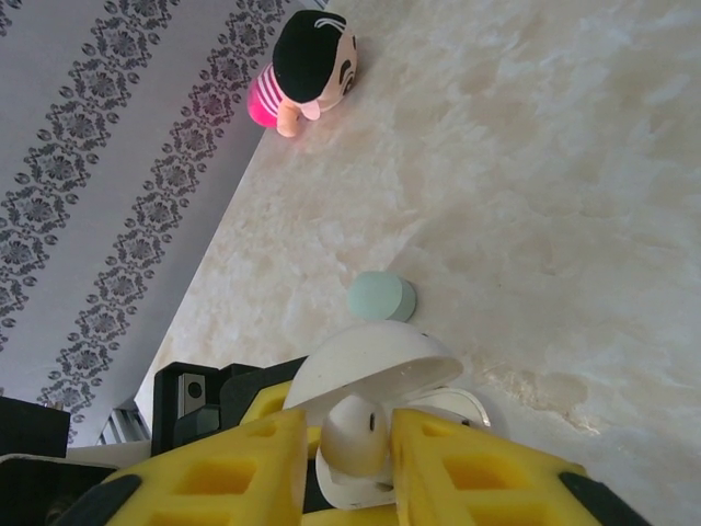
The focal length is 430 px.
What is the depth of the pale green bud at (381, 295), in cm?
36.8
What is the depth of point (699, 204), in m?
0.239
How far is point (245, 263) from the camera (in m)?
0.547
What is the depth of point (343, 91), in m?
0.501
